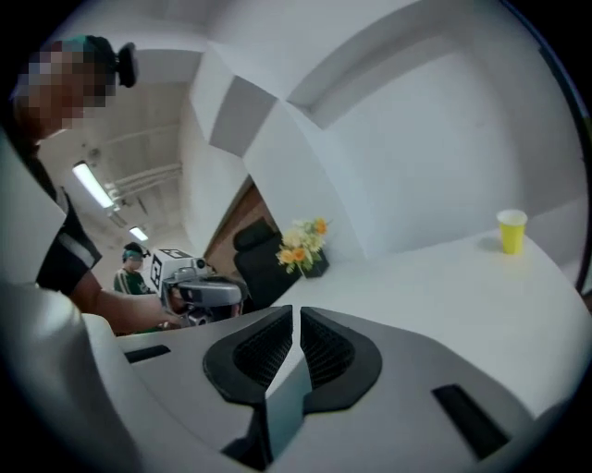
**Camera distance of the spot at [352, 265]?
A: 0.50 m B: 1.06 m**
A

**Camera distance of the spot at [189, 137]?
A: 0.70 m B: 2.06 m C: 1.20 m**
C

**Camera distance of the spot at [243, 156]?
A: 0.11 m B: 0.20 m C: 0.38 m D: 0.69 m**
D

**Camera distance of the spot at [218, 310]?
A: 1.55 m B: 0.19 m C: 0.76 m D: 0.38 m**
B

